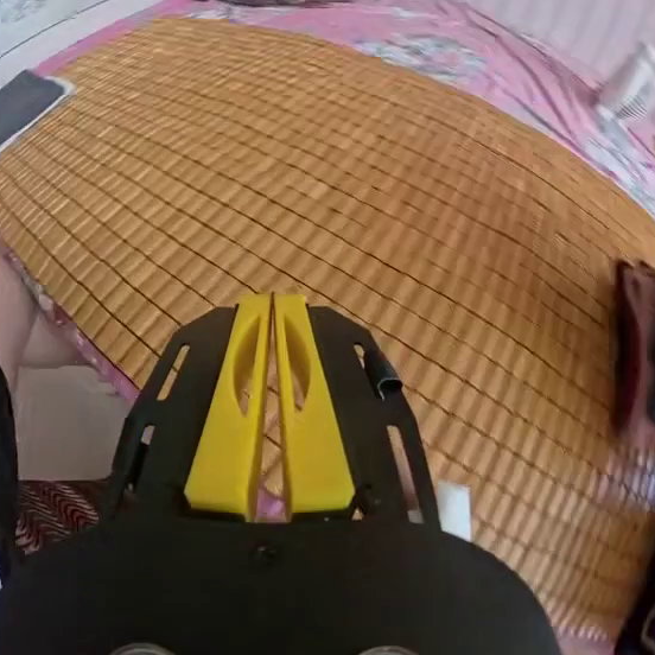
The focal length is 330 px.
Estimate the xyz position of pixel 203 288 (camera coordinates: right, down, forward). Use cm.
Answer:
(-13.0, -4.0, 33.3)

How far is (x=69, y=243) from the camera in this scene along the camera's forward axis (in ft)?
1.090

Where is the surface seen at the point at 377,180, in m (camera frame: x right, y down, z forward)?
(0.075, -0.198, 0.433)

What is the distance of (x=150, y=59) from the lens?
1.754 feet

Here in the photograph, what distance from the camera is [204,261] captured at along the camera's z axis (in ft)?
1.138

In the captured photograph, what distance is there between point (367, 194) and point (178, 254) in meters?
0.253

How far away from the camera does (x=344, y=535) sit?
5.2 centimetres

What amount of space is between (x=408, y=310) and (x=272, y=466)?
20.9 cm

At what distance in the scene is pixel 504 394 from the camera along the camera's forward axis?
33.8 centimetres

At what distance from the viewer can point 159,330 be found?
0.311 meters

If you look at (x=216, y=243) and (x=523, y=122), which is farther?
(x=523, y=122)

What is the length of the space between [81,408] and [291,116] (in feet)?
2.781

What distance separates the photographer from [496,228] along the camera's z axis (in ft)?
1.405

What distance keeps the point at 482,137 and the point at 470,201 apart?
0.192 meters

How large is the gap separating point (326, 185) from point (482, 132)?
0.355 metres

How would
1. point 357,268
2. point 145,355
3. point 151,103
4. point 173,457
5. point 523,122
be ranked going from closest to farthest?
1. point 173,457
2. point 145,355
3. point 357,268
4. point 151,103
5. point 523,122

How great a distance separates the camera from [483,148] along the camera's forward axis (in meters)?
0.502

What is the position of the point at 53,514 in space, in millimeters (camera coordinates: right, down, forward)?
(-332, 254, 296)

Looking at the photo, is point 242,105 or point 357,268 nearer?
point 357,268

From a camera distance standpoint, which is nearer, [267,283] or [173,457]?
[173,457]

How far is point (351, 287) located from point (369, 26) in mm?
869

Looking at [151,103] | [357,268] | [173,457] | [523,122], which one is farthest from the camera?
[523,122]

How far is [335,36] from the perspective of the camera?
2.114 feet
